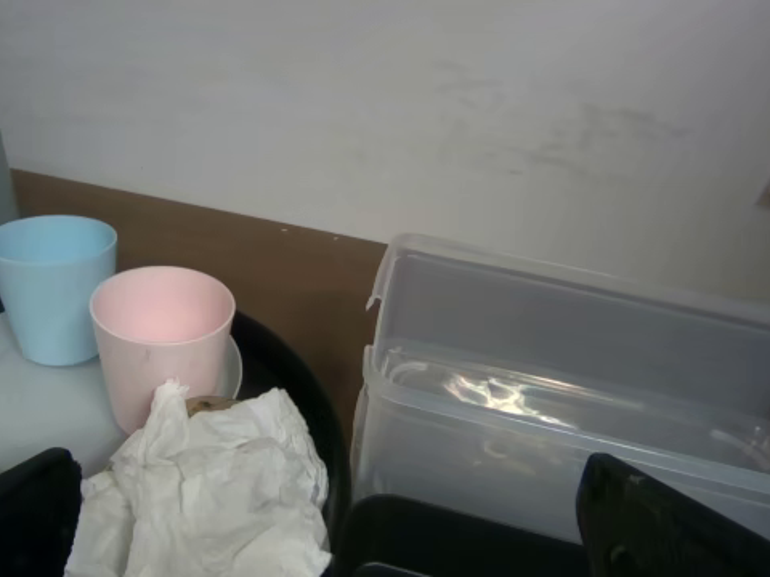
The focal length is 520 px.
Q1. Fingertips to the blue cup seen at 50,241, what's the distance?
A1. 33.0 centimeters.

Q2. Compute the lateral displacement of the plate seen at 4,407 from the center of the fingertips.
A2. 19.8 centimeters left.

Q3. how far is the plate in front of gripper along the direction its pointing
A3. 18.4 centimeters.

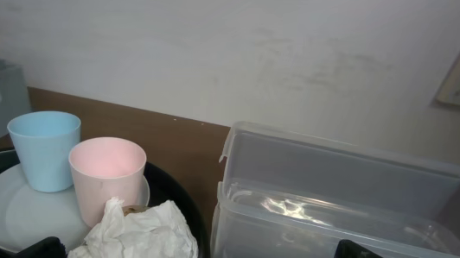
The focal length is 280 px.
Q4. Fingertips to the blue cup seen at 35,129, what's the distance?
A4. 32.3 centimeters.

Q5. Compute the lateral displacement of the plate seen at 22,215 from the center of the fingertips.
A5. 20.0 centimeters left.

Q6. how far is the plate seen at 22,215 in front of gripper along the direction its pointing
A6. 18.3 centimeters.

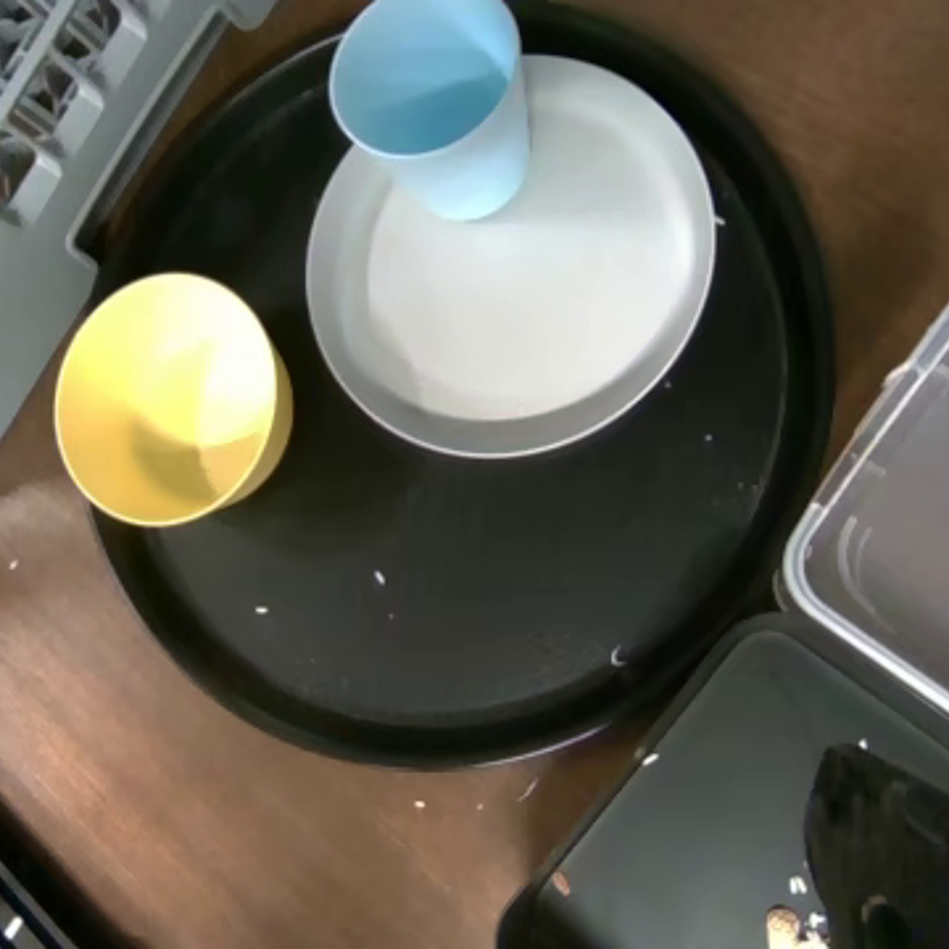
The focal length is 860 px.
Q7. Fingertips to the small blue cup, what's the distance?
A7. 34.0 centimeters.

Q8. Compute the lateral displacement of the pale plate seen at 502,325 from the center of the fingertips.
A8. 4.9 centimeters right.

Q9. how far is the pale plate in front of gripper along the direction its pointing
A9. 32.4 centimeters.

